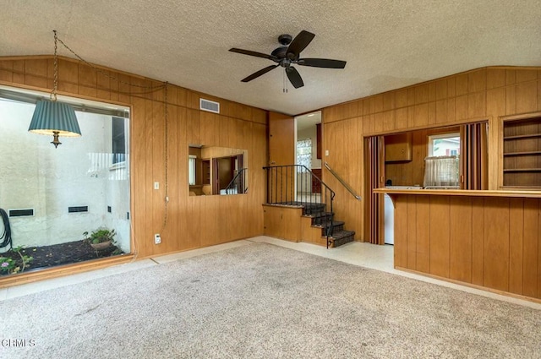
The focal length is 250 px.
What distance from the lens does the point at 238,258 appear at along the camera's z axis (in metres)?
4.22

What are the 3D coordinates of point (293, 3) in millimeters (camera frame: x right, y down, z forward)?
(226, -1710, 2430)

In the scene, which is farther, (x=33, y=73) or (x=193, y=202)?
(x=193, y=202)

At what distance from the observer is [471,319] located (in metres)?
2.28

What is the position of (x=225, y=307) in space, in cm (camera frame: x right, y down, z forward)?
(-46, 130, 253)

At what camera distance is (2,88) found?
321 cm

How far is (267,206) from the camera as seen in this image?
6.03 m

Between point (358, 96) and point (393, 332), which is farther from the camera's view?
point (358, 96)

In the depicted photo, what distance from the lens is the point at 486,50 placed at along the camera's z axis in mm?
3252

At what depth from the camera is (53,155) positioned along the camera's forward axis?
4035 mm

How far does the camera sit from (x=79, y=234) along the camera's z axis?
14.2 feet

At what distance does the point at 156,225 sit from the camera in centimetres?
437

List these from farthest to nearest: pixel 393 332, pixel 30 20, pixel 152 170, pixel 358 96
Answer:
1. pixel 358 96
2. pixel 152 170
3. pixel 30 20
4. pixel 393 332

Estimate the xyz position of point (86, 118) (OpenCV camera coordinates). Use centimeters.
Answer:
(-295, -98, 401)

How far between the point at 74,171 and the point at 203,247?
2589 millimetres

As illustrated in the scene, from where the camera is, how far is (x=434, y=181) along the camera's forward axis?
5.01 meters

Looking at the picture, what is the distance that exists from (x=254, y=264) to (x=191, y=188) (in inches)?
78.9

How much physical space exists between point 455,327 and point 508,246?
1341mm

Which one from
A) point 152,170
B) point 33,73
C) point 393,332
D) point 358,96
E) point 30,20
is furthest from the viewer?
point 358,96

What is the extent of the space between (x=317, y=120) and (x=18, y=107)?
6.48 meters

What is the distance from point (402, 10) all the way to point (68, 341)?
13.9ft

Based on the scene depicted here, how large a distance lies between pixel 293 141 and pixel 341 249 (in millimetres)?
3155
